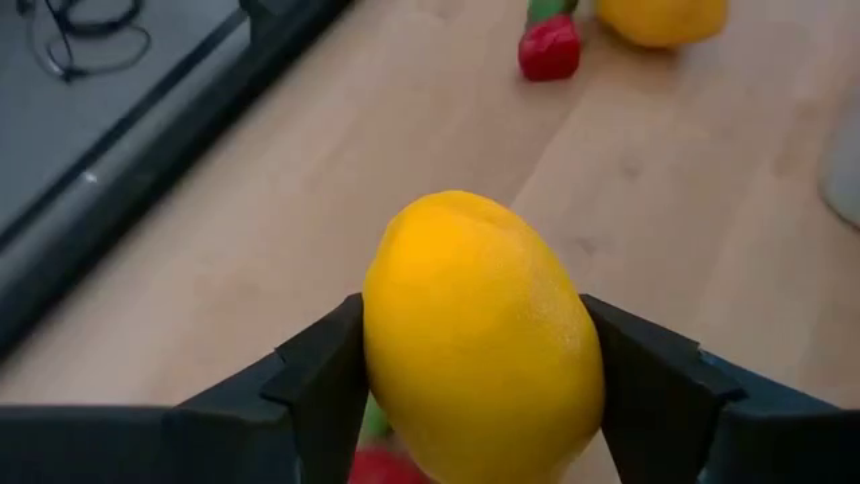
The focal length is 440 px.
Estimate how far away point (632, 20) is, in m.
0.231
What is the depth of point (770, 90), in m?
0.227
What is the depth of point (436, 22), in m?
0.265
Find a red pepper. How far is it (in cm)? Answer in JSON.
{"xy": [547, 55], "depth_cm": 23.2}
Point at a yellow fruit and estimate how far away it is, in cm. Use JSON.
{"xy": [481, 347], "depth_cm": 7.7}
